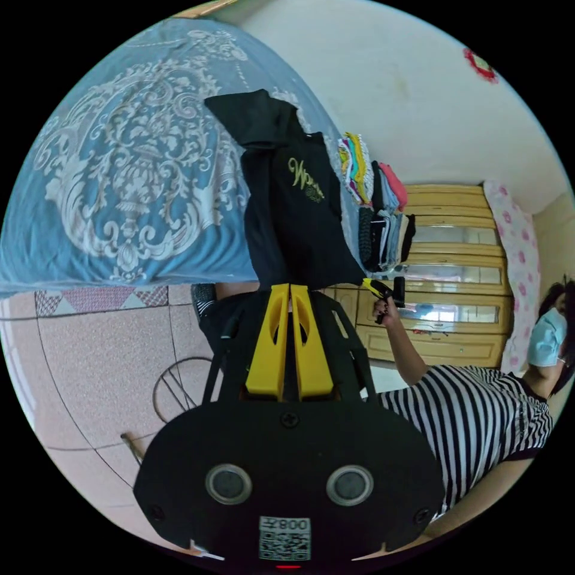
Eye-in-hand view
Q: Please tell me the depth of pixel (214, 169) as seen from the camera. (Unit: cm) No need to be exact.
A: 25 cm from the camera.
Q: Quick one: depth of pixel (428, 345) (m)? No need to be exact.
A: About 1.47 m from the camera.
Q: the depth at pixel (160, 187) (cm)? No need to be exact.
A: Pixel (160, 187) sits about 18 cm away.
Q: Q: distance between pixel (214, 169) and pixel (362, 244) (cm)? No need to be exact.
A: The distance is about 114 cm.
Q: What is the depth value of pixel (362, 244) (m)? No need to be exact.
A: It's roughly 1.16 m from the lens.
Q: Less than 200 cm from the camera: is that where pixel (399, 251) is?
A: yes
